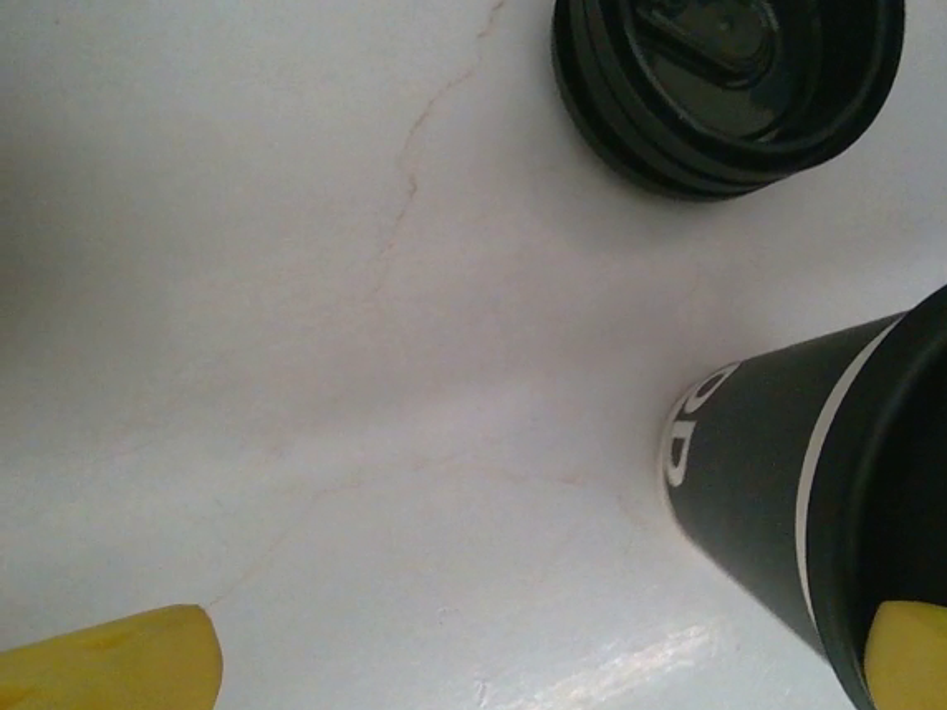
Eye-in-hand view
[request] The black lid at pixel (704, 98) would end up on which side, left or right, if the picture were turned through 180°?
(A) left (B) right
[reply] (A)
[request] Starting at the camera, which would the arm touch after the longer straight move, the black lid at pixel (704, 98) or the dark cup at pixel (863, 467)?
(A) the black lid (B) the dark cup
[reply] (A)
